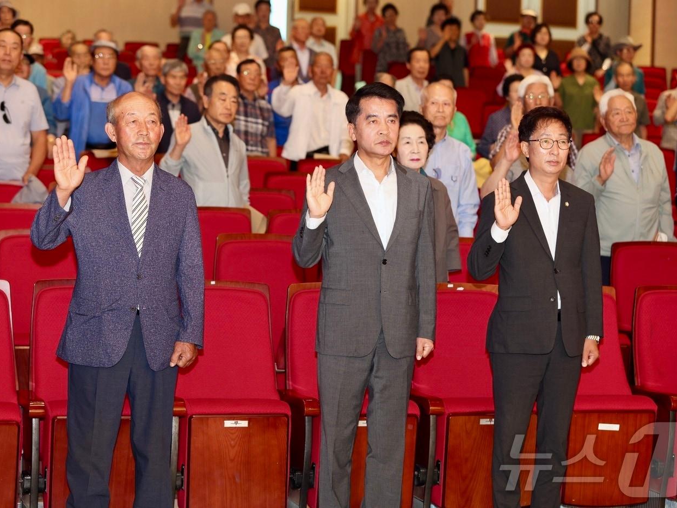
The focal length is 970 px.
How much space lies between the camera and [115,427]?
9.59ft

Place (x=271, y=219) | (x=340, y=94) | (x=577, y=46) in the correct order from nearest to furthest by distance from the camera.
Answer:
(x=271, y=219) → (x=340, y=94) → (x=577, y=46)

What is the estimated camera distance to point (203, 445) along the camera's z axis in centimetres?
320

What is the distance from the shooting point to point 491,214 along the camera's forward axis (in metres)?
3.15

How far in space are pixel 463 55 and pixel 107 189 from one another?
30.4ft

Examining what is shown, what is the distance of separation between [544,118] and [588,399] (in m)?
1.07

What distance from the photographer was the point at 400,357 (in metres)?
2.97

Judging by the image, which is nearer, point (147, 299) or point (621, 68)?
point (147, 299)

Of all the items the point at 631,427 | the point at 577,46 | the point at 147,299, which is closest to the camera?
the point at 147,299

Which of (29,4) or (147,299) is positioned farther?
(29,4)

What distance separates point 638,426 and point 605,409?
15 cm

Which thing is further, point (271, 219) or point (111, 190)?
point (271, 219)

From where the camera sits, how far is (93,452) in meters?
2.90

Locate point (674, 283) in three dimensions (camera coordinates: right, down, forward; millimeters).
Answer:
(1598, 140, 4619)

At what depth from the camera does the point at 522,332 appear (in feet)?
10.3

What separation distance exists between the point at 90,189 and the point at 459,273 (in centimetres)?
194

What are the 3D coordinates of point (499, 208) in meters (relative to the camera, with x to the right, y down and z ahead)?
(0.50, -0.14, 3.03)

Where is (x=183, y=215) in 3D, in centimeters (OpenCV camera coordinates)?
(-48, -12, 298)

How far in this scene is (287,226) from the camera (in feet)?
15.5

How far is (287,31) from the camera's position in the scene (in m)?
14.5

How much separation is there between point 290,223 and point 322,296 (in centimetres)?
174

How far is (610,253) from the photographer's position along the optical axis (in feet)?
15.6

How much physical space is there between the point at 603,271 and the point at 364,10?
10356mm
